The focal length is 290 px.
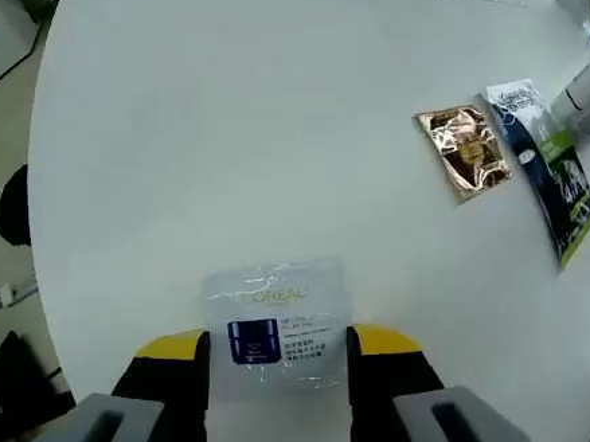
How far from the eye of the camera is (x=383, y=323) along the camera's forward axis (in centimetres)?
13.4

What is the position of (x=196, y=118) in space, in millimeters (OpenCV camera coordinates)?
(-59, -62, 157)

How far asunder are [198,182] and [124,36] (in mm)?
174

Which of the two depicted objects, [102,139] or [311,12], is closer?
[102,139]

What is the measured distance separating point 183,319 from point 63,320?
0.082 metres

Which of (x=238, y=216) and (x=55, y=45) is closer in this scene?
(x=238, y=216)

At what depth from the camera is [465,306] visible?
0.137m

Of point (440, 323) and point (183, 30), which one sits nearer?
point (440, 323)

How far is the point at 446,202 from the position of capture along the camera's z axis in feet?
0.500

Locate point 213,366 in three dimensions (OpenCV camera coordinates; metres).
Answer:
(-0.039, 0.072, 0.123)

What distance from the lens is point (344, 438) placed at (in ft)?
0.380

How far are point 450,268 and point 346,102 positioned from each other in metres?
0.118

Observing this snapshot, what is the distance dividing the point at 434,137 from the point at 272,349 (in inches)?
6.14

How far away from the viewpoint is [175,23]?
18.2 centimetres

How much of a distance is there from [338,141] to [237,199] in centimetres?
6.6

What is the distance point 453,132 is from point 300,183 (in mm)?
113

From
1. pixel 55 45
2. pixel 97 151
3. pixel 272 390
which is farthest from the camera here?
pixel 55 45

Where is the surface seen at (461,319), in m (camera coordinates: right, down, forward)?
(0.096, 0.057, 0.135)

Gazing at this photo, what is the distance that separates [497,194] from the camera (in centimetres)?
15.7

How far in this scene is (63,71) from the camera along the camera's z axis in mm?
166

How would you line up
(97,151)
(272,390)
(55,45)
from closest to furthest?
(272,390), (97,151), (55,45)

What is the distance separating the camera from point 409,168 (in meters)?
0.156

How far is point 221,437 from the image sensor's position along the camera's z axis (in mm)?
112
